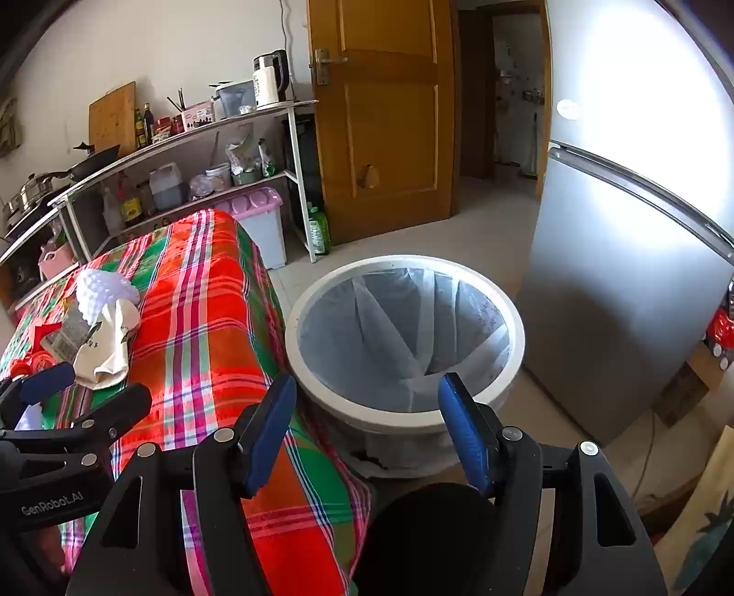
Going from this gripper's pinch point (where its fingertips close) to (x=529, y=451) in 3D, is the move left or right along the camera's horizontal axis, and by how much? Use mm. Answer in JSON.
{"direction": "right", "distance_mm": 45}

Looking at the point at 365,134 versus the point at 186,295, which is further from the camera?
the point at 365,134

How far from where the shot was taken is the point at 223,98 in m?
0.841

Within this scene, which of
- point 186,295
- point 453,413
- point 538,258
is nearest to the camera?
point 453,413

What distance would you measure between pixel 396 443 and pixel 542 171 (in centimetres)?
250.4

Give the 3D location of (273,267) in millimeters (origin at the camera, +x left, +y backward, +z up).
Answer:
(417, -1245, 189)

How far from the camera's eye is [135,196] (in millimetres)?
938

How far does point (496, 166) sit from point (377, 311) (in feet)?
9.461

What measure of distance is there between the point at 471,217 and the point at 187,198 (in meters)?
1.626

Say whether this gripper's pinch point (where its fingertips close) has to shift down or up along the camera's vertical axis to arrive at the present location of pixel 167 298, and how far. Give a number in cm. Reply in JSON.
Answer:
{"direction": "up", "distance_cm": 4.8}

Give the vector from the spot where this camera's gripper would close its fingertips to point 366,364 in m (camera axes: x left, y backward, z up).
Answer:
(-0.001, -0.286, -0.047)

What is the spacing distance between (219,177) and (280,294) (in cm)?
64.2

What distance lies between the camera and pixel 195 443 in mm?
135

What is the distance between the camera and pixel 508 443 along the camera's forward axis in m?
0.067

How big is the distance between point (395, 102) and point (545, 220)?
3.198ft

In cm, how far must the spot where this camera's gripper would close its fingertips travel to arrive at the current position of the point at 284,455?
7.2

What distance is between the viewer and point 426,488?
0.243 metres

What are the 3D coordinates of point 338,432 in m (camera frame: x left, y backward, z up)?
(0.024, -0.244, -0.114)

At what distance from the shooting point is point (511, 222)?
1.617m

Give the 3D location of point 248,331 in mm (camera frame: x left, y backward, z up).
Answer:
(100, -230, -20)

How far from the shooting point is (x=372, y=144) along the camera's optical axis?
1.158m

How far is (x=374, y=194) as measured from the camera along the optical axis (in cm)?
131.7

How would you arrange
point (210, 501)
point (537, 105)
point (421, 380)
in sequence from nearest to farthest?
point (210, 501) < point (421, 380) < point (537, 105)

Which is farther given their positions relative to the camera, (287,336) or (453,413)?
(287,336)

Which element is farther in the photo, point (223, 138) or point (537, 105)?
point (537, 105)

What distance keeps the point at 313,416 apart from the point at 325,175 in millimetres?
1165

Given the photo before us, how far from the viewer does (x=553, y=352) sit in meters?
0.606
